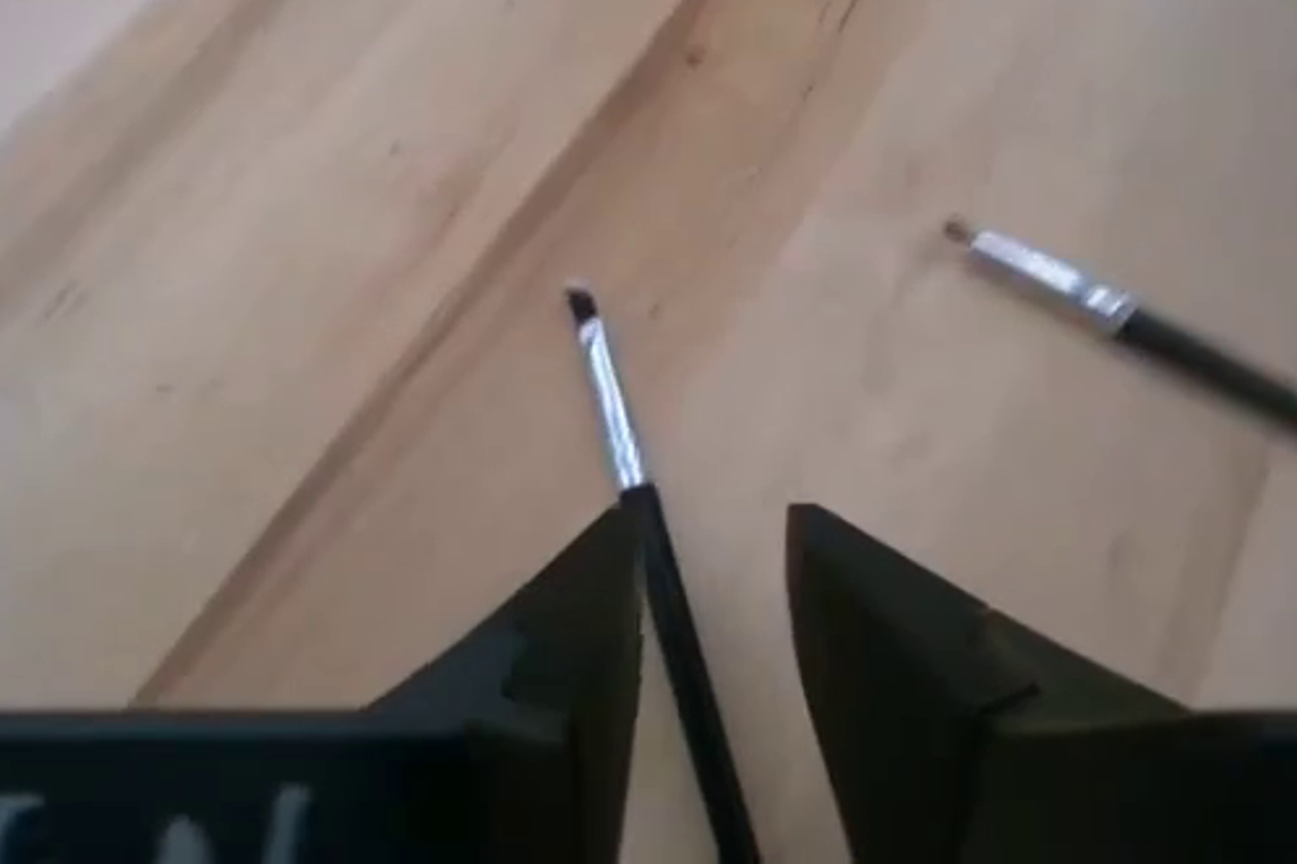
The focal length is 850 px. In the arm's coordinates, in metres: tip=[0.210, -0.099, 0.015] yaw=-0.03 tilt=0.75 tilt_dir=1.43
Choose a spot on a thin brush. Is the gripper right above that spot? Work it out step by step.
Thin brush: pixel (708, 737)
Where the gripper would land: (687, 593)
Gap right in the picture ≈ 0.003 m
Gap up in the picture ≈ -0.022 m
Picture right, in the arm's axes = (cos(yaw), sin(yaw)) = (cos(-0.03), sin(-0.03)) = (1.000, -0.030)
Picture up, in the arm's axes = (-sin(yaw), cos(yaw)) = (0.030, 1.000)
Move = gap right * picture right + gap up * picture up = 0.003 * (1.000, -0.030) + (-0.022) * (0.030, 1.000) = (0.002, -0.022) m
New position = tip + move = (0.210, -0.099) + (0.002, -0.022) = (0.212, -0.121) m
Length of the move = sqrt(0.002^2 + (-0.022)^2) = 0.022 m
Lined up (within 0.02 m)? 0.022 >= 0.02, so no
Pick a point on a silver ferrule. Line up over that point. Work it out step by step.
Silver ferrule: pixel (1097, 301)
Where the gripper would land: (687, 593)
Gap right in the picture ≈ 0.081 m
Gap up in the picture ≈ 0.056 m
Picture right, in the arm's axes = (cos(yaw), sin(yaw)) = (cos(-0.03), sin(-0.03)) = (1.000, -0.030)
Picture up, in the arm's axes = (-sin(yaw), cos(yaw)) = (0.030, 1.000)
Move = gap right * picture right + gap up * picture up = 0.081 * (1.000, -0.030) + 0.056 * (0.030, 1.000) = (0.083, 0.054) m
New position = tip + move = (0.210, -0.099) + (0.083, 0.054) = (0.293, -0.045) m
Length of the move = sqrt(0.083^2 + 0.054^2) = 0.099 m
Lined up before the move (within 0.02 m)? 0.099 >= 0.02, so no
